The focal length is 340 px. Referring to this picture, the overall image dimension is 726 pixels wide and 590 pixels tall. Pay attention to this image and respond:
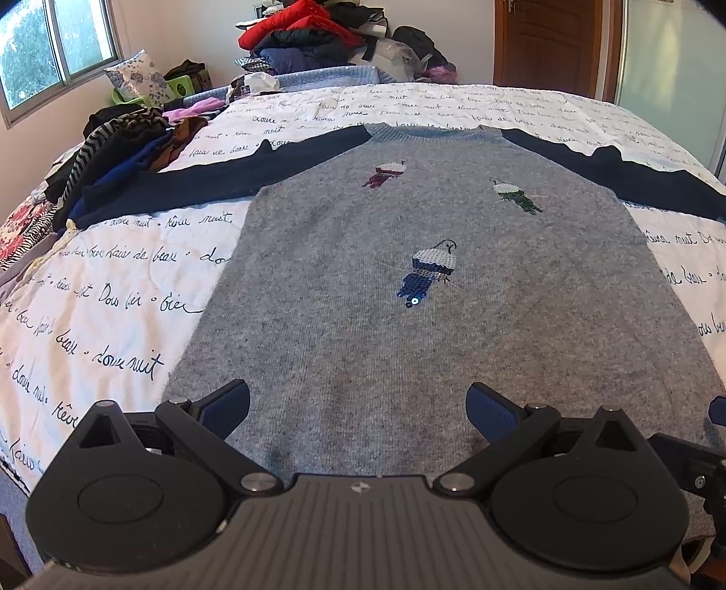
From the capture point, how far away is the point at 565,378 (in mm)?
185

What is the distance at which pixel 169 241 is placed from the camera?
34.9 centimetres

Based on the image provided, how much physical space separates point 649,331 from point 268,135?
1.987ft

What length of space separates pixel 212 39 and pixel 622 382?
313.8 centimetres

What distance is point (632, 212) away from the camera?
1.037ft

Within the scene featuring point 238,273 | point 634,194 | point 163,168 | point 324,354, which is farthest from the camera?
point 163,168

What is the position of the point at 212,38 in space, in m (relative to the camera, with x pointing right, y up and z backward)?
(-1.197, 2.170, -1.911)

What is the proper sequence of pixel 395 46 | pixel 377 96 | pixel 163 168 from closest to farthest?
pixel 163 168 < pixel 377 96 < pixel 395 46

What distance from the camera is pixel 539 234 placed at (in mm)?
281

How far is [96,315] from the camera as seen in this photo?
271 millimetres

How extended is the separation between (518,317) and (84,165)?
77.1cm

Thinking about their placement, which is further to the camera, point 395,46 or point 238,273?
point 395,46

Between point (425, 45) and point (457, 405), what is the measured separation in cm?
242.0

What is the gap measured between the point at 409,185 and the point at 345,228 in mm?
99

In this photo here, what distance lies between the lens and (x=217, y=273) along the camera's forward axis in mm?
293

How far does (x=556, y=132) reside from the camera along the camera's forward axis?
48.1 cm

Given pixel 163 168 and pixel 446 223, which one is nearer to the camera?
pixel 446 223

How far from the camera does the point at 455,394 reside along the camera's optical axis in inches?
7.48

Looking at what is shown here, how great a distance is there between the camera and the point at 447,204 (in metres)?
0.325

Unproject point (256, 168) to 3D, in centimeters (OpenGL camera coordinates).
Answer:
(-14.0, 18.6, -41.8)

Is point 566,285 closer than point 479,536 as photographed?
No

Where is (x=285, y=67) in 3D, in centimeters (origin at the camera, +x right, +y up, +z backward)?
(-40.2, 127.9, -146.7)

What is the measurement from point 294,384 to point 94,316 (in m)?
0.244
